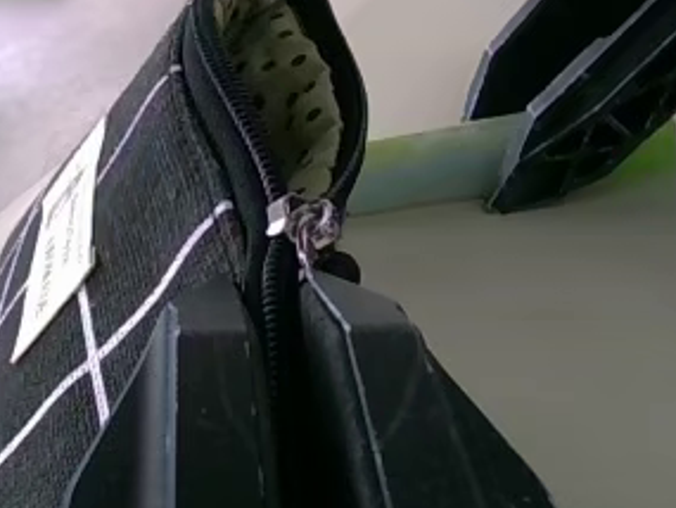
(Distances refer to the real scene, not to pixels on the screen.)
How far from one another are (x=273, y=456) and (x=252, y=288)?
35mm

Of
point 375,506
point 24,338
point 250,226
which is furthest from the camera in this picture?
point 24,338

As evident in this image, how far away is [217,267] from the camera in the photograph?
0.11 m

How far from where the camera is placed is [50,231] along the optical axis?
0.581 ft

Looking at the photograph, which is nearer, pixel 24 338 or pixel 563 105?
pixel 24 338

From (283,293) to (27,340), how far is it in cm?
8.2

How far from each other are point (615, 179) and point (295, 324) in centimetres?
19.4

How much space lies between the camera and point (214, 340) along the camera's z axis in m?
0.07

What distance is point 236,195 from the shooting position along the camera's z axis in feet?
0.38

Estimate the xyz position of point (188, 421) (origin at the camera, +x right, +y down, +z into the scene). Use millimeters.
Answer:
(-11, 12, 66)

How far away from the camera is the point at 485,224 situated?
0.26 meters

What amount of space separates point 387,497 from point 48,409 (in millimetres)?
87

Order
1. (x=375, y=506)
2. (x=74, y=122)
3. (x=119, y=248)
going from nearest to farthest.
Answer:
(x=375, y=506), (x=119, y=248), (x=74, y=122)

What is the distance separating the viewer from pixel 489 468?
0.07m

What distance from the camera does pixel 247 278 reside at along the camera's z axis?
102 millimetres

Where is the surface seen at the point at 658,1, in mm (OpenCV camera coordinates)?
(75, -60, 237)

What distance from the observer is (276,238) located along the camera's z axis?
0.10m

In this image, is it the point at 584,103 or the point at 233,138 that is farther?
the point at 584,103

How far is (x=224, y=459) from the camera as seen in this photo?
64 mm

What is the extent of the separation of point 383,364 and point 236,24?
0.09 meters

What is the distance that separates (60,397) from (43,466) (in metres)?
0.01

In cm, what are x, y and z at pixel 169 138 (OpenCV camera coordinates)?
(-2.5, -1.7, 14.0)
